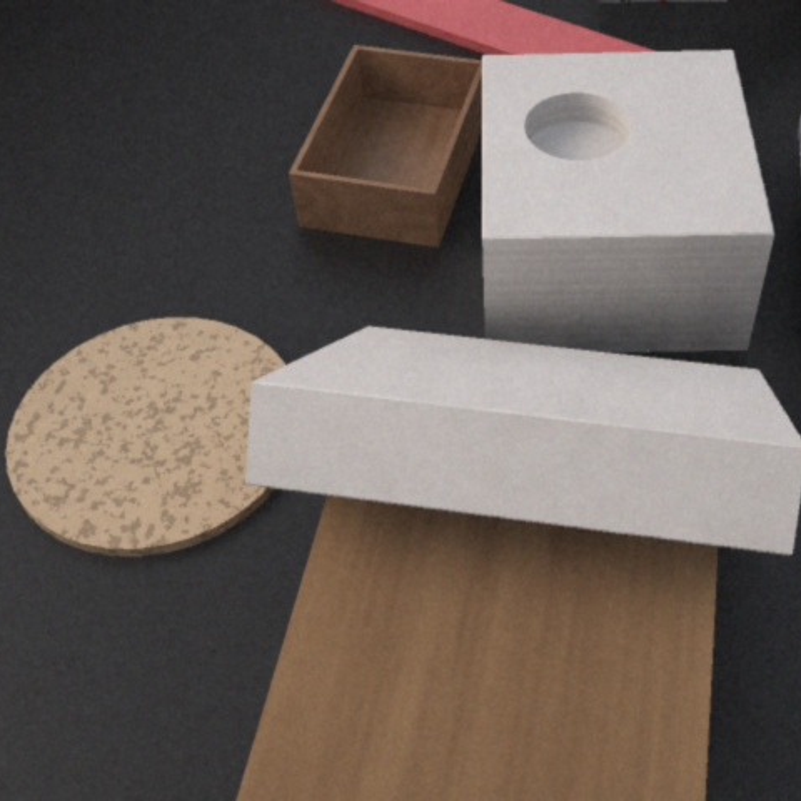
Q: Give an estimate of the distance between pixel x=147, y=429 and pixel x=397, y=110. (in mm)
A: ~165 millimetres
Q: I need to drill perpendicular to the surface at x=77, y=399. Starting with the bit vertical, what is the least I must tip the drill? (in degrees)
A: ~0°
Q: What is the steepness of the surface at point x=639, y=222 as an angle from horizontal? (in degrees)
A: ~0°
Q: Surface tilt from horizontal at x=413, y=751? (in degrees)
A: ~0°
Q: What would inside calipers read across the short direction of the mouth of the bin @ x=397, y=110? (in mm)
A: ~46 millimetres
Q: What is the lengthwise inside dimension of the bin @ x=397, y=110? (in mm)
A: ~69 millimetres
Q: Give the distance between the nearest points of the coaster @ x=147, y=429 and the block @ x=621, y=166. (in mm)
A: ~59 millimetres
